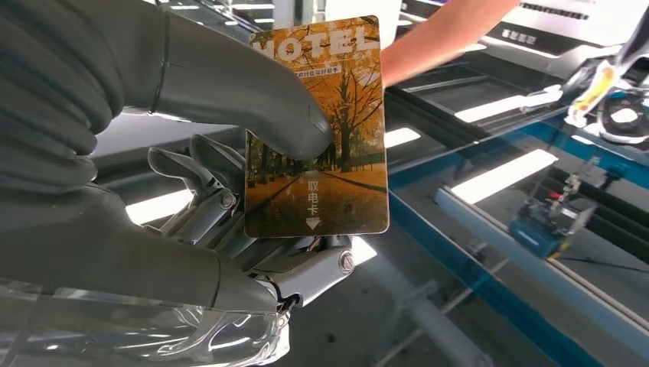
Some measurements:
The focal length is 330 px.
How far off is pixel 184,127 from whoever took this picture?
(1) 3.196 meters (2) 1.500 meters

(1)

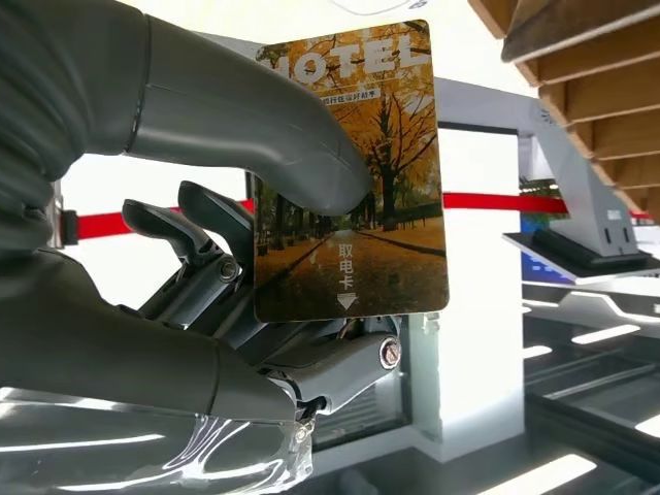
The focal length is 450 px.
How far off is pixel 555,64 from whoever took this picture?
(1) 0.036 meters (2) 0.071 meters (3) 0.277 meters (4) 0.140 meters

(4)

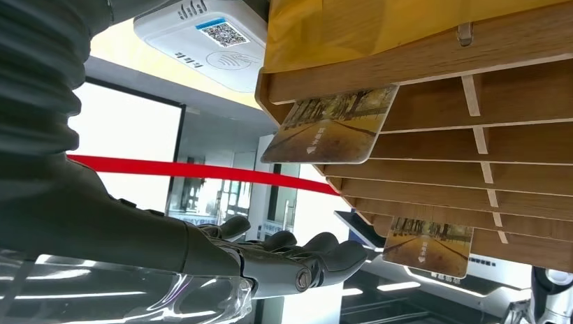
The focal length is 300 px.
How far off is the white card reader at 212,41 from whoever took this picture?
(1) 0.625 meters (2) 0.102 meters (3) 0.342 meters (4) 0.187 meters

(4)

